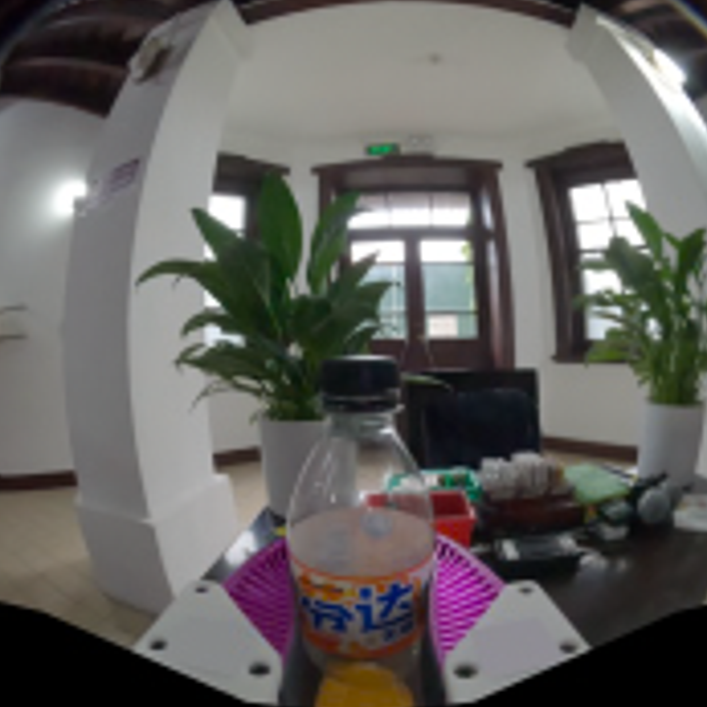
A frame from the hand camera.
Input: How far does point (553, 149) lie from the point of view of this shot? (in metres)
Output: Point (553, 149) sits about 2.874 m away.
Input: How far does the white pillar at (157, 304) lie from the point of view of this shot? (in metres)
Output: The white pillar at (157, 304) sits about 1.109 m away.
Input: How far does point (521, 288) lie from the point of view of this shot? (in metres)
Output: Point (521, 288) sits about 3.239 m away.
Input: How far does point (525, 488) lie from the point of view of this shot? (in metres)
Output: Point (525, 488) sits about 0.458 m away.
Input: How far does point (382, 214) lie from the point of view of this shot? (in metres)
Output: Point (382, 214) sits about 3.881 m away.
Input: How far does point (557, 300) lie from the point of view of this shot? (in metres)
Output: Point (557, 300) sits about 3.081 m away.
